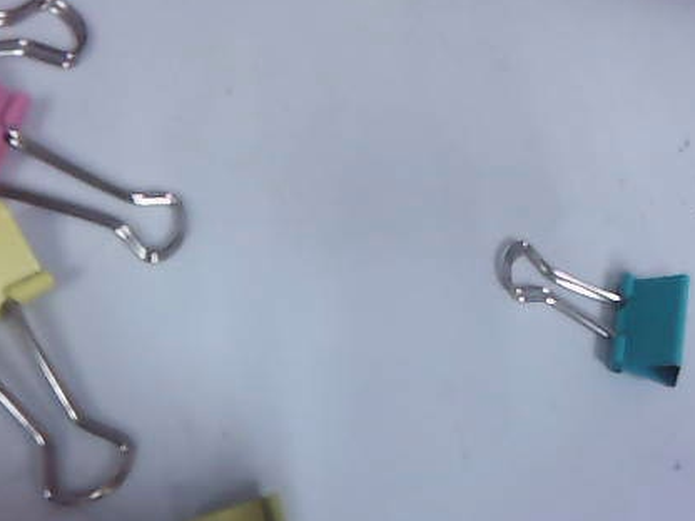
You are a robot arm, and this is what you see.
The distance between the lens and the point at [57, 122] is 6 in.
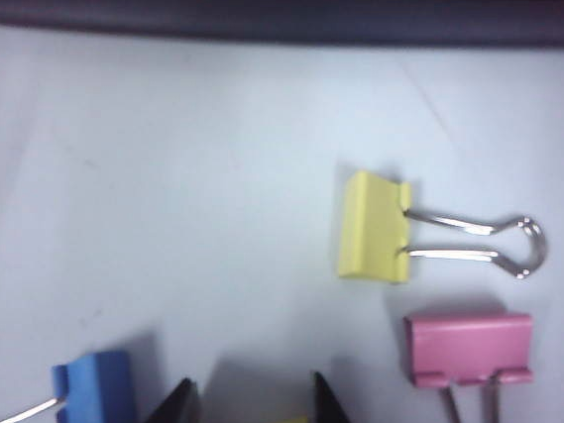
The distance between the lens and the point at [145, 1] is 5 in.
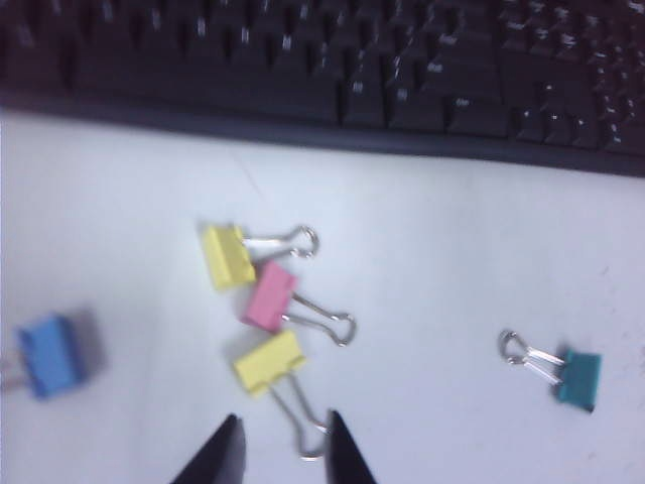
The distance between the lens and the point at [431, 230] is 9 in.
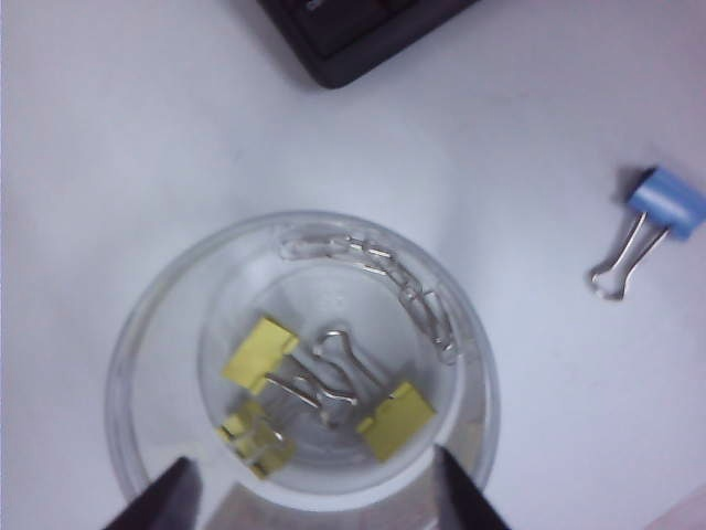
The distance between the lens and the point at [464, 241] is 7 in.
